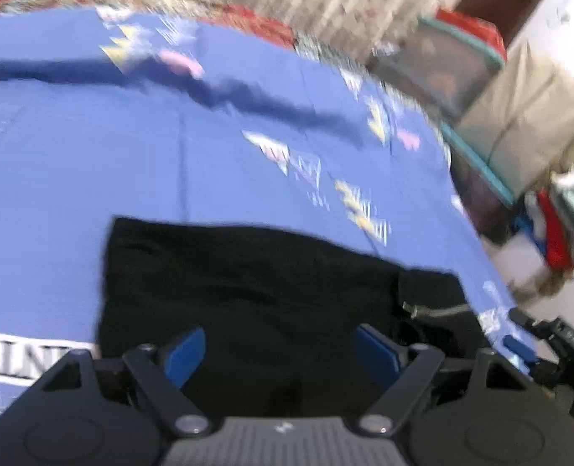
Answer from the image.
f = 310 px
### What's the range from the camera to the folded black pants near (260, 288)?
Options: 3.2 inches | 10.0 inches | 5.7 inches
10.0 inches

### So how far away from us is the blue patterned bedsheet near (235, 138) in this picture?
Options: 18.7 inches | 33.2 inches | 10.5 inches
18.7 inches

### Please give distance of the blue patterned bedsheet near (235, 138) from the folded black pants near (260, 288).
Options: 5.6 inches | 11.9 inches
11.9 inches

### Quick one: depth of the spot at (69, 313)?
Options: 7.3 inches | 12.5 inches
7.3 inches

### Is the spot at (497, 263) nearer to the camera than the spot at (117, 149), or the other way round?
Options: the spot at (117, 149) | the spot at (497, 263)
the spot at (117, 149)

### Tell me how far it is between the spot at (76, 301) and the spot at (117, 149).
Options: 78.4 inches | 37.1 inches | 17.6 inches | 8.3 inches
8.3 inches

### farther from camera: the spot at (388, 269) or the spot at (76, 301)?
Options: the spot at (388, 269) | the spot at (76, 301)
the spot at (388, 269)

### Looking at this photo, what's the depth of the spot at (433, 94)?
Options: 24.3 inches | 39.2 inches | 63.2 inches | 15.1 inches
39.2 inches

